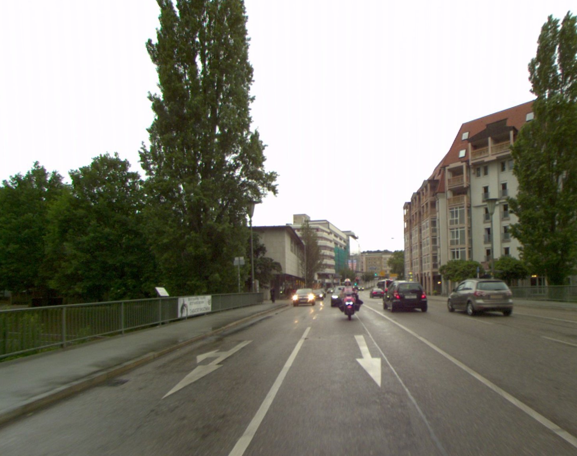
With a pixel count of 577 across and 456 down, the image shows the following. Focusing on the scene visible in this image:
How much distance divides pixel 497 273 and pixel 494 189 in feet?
42.1

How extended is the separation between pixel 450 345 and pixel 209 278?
2777 cm

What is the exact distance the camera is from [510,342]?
301 inches

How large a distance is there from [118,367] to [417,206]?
200 ft

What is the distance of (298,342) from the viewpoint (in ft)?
32.1

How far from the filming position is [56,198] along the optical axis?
36.2 m

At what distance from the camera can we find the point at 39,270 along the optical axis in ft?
109

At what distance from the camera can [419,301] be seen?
15.2 m

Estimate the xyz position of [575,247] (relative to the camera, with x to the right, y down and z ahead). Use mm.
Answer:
(23468, 1361, 25891)

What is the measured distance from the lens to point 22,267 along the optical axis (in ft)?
106

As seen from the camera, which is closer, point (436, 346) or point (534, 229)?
point (436, 346)

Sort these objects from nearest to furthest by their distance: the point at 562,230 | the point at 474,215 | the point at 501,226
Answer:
the point at 562,230, the point at 501,226, the point at 474,215

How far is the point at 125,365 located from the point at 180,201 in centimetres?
2703

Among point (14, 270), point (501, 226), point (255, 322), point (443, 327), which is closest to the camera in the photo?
point (443, 327)

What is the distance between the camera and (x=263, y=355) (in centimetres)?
820

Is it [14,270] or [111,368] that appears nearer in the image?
[111,368]

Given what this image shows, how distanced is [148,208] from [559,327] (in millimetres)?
28685

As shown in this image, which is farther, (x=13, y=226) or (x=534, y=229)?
(x=13, y=226)

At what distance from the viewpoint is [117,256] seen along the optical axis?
101 feet

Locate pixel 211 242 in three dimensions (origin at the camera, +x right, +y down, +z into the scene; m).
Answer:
(-6.27, 1.38, 32.97)

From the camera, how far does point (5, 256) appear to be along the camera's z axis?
105 ft

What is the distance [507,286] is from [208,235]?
2527 cm

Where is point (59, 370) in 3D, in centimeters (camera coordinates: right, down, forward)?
(-430, 280, 745)
